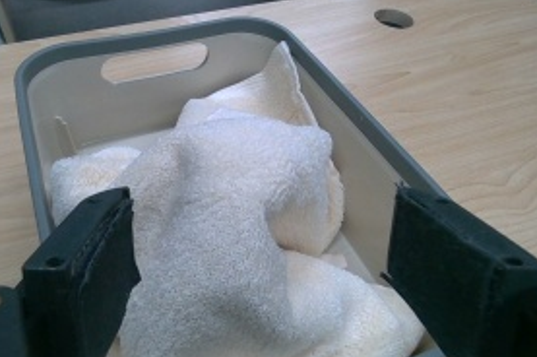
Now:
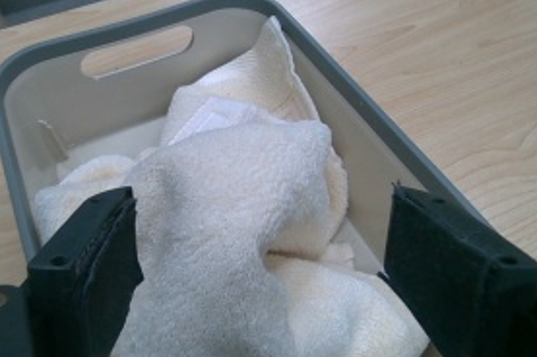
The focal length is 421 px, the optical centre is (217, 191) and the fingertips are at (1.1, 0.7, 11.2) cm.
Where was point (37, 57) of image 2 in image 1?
[63, 55]
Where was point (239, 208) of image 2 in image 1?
[249, 176]
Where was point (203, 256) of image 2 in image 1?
[212, 215]
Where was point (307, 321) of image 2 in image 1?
[304, 296]
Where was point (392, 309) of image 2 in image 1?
[384, 304]
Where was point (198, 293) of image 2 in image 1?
[204, 251]
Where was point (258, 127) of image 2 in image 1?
[268, 120]
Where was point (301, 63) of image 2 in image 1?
[306, 83]
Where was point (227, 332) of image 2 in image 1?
[229, 290]
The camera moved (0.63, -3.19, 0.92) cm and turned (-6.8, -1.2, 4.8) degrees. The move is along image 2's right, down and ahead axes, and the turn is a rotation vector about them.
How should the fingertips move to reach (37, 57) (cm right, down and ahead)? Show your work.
In image 1: (63, 55)
Lens distortion: small
Corrected for the turn = (63, 55) rotated by (6.8, 1.2, -4.8) degrees = (53, 13)
Parallax in y = 13 - 57 = -44 px
Pixels from centre = 13 - 191 = -178 px
Depth = (focal length * move down - pixels from centre * move ahead) / parallax = (421 * (-3.19) - (-178) * 0.92) / (-44) = (-1342.99 - (-163.76)) / (-44) = -1179.23 / (-44) = 26.8 cm
Right of the camera = (x - centre x) * depth / focal length = (37 - 217) * 26.8 / 421 = -11.5 cm
Down from the camera = (y - centre y) * depth / focal length = (57 - 191) * 26.8 / 421 = -8.5 cm
Offset = (right, down, depth) - fingertips = (-11.5, -8.5, 26.8) - (1.1, 0.7, 11.2) = (-12.6, -9.2, 15.6) cm
Between the fingers? no
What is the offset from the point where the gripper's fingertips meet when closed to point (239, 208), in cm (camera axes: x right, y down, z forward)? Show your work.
In image 1: (249, 176)
Lens distortion: small
Corrected for the turn = (249, 176) rotated by (6.8, 1.2, -4.8) degrees = (255, 122)
Parallax in y = 122 - 208 = -86 px
Pixels from centre = 122 - 191 = -69 px
Depth = (focal length * move down - pixels from centre * move ahead) / parallax = (421 * (-3.19) - (-69) * 0.92) / (-86) = (-1342.99 - (-63.48)) / (-86) = -1279.51 / (-86) = 14.9 cm
Right of the camera = (x - centre x) * depth / focal length = (239 - 217) * 14.9 / 421 = 0.8 cm
Down from the camera = (y - centre y) * depth / focal length = (208 - 191) * 14.9 / 421 = 0.6 cm
Offset = (right, down, depth) - fingertips = (0.8, 0.6, 14.9) - (1.1, 0.7, 11.2) = (-0.3, -0.1, 3.7) cm
Between the fingers? no
